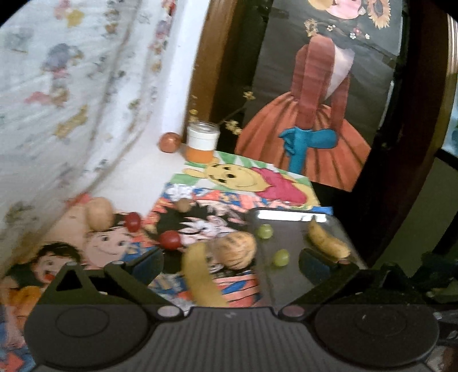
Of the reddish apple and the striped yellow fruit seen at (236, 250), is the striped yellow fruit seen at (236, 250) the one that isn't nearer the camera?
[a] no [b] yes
a

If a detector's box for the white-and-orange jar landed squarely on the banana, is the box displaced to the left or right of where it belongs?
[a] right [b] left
a

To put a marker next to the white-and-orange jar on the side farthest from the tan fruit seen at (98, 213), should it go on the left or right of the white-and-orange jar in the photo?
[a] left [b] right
b

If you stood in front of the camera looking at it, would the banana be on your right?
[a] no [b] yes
a

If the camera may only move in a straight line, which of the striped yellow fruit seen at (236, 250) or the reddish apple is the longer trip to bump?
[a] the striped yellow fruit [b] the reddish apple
b

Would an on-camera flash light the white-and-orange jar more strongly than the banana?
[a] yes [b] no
b

